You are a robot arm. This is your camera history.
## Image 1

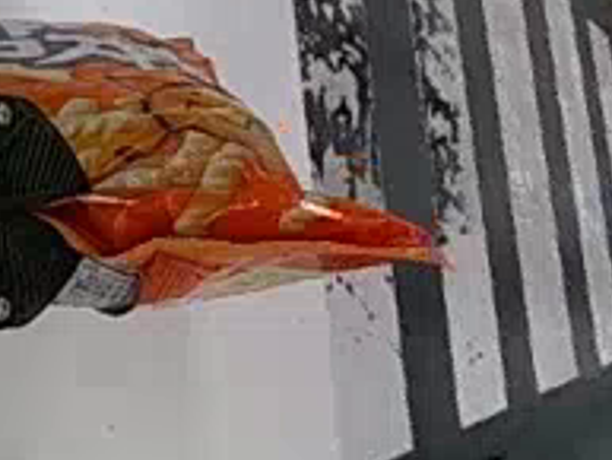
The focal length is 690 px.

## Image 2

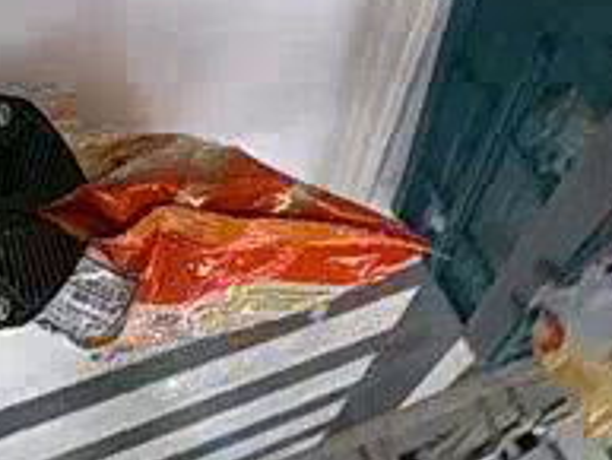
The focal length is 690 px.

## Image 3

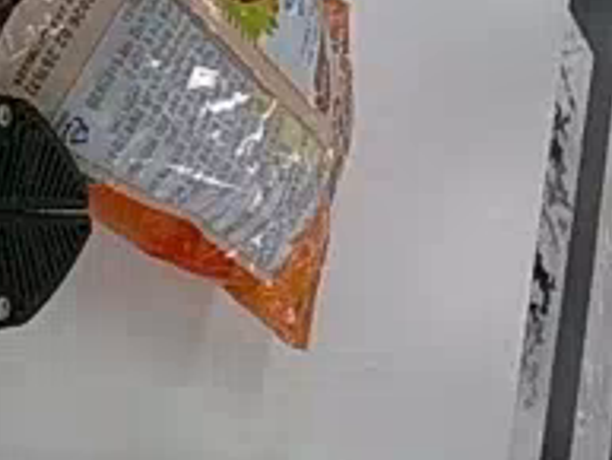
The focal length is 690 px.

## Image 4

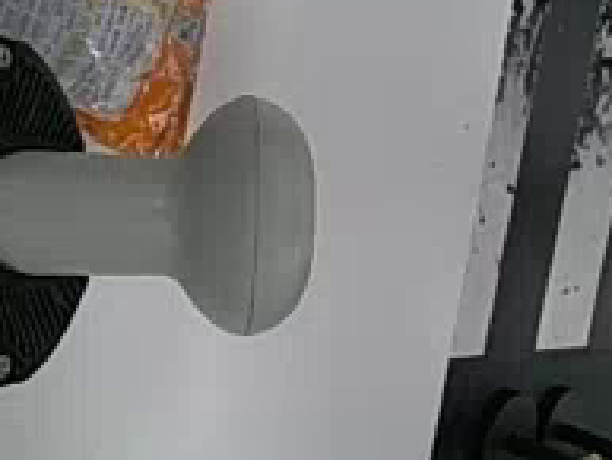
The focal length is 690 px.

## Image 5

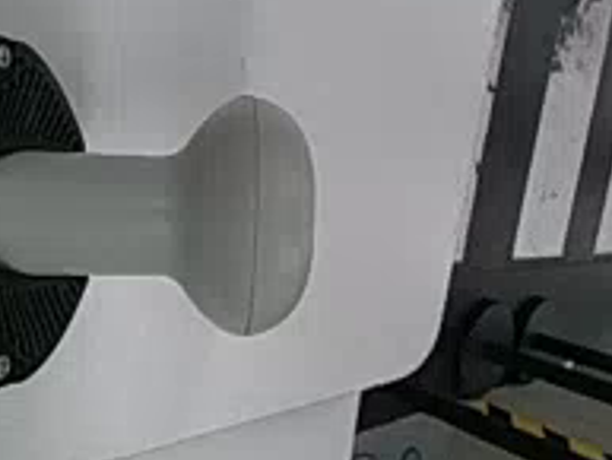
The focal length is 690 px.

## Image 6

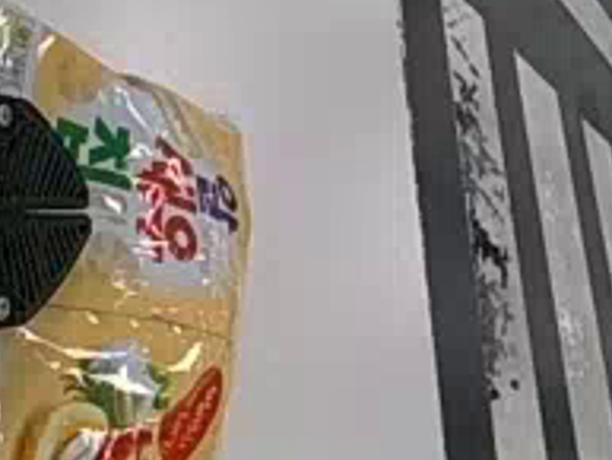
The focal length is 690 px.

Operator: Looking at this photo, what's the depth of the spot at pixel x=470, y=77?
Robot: 8.9 feet.
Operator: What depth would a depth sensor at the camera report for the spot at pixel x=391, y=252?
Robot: 1.5 feet.
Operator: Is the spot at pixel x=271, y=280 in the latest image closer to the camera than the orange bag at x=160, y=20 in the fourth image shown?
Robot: No.
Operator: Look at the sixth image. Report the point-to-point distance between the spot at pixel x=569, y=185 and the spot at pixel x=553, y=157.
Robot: 0.7 feet.
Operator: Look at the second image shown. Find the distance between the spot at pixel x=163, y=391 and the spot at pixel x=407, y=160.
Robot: 9.4 feet.
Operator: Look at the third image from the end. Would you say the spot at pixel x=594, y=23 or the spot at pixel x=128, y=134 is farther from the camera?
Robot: The spot at pixel x=594, y=23.
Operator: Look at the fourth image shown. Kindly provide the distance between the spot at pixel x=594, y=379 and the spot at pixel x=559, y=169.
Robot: 3.1 feet.
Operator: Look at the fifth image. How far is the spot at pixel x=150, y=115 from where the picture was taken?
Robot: 0.9 feet.
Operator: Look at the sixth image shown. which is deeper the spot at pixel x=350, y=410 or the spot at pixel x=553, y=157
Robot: The spot at pixel x=553, y=157.
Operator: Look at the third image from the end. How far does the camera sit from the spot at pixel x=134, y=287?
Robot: 1.2 feet.
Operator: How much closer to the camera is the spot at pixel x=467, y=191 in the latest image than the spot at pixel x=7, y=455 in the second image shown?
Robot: 2.0 feet.
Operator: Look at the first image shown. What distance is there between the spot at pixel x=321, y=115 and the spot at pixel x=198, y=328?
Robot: 5.0 feet.
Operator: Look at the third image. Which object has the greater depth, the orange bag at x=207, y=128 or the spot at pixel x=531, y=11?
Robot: The spot at pixel x=531, y=11.
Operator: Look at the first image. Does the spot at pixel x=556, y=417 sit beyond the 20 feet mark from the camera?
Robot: No.
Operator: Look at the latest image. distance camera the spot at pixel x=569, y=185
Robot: 11.3 feet.
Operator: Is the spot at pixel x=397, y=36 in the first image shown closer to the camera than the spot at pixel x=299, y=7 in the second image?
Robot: No.
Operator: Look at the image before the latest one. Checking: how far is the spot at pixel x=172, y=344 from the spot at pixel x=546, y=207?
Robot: 7.3 feet.
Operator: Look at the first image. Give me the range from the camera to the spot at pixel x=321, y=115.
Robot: 6.3 feet.
